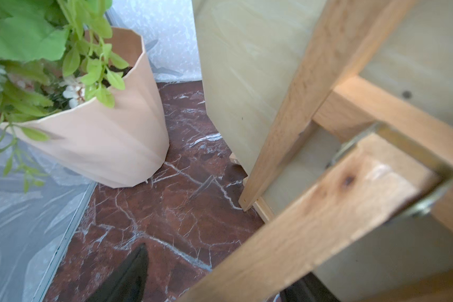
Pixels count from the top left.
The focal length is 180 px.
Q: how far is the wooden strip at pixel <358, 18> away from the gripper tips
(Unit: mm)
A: Estimated at 107 millimetres.
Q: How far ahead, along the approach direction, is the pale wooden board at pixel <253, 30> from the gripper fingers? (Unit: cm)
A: 7.9 centimetres or so.
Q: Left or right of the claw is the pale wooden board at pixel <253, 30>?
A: Right.
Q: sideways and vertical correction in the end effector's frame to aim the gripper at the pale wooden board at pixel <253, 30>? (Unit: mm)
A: Move the gripper 28 millimetres to the right and 102 millimetres up.
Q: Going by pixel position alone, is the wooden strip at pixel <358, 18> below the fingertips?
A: No.
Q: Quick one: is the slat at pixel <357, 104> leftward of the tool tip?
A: no
